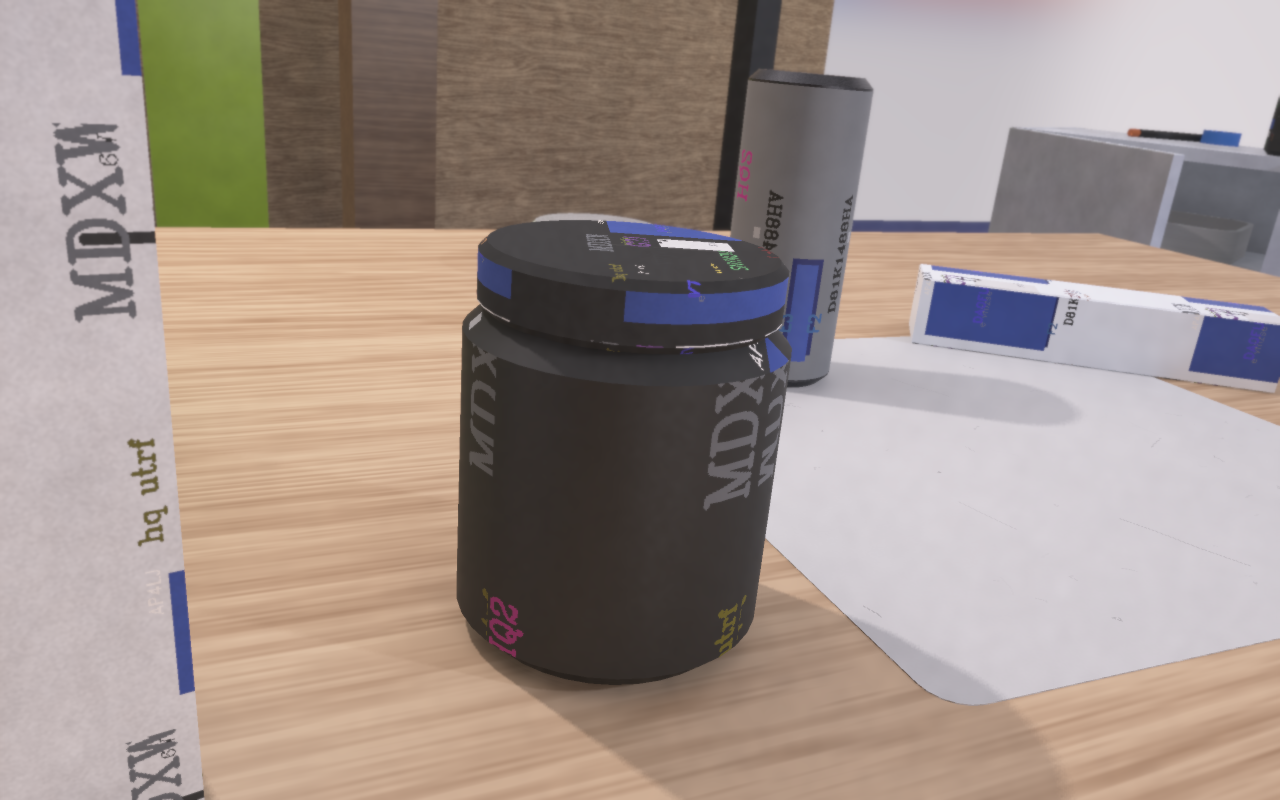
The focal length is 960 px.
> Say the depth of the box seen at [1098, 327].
about 49.9 centimetres
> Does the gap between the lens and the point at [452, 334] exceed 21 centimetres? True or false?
true
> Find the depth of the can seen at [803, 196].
about 40.0 centimetres
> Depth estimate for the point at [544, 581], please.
about 20.7 centimetres
